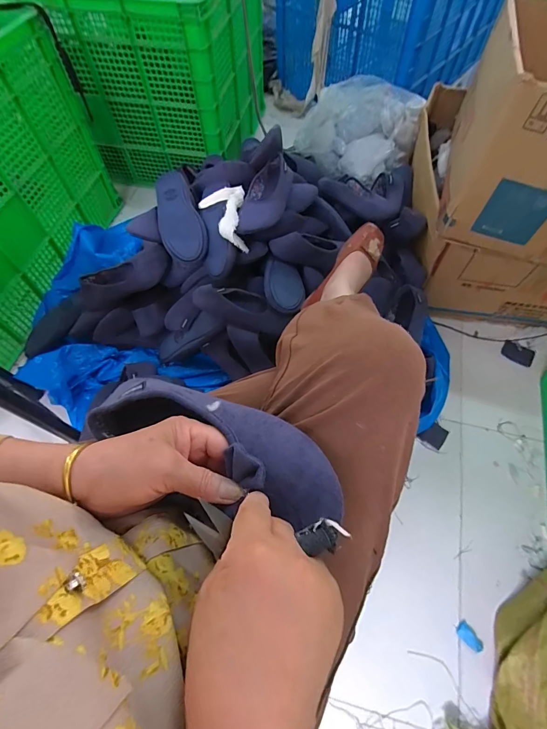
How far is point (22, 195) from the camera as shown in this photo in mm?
923

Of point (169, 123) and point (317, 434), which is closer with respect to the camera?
point (317, 434)

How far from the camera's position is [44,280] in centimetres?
107.7

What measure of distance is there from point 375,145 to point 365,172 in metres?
0.092

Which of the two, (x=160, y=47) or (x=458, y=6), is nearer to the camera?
(x=160, y=47)

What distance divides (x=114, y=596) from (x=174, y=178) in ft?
2.891

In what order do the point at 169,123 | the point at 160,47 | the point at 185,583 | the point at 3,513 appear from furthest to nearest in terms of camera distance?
1. the point at 169,123
2. the point at 160,47
3. the point at 185,583
4. the point at 3,513

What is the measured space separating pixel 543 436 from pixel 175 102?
1406 millimetres

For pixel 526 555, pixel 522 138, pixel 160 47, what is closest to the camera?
pixel 522 138

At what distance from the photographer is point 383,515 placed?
291 mm

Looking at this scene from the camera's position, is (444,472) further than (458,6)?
No

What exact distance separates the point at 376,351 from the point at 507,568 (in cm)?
75.0

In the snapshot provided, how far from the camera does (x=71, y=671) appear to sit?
0.483 feet

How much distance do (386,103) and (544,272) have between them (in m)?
0.783

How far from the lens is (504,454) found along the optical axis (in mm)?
861

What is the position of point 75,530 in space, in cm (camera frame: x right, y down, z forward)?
(-12.6, 10.6, 22.2)

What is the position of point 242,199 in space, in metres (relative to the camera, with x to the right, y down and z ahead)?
(-0.072, -0.391, 0.821)

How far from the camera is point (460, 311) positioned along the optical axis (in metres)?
1.002

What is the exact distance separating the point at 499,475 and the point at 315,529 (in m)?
0.831

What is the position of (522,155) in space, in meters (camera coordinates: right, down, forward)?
(0.432, -0.362, 0.604)

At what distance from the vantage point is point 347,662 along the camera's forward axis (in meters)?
0.702

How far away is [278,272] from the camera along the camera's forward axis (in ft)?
2.842

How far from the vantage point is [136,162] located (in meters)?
1.282
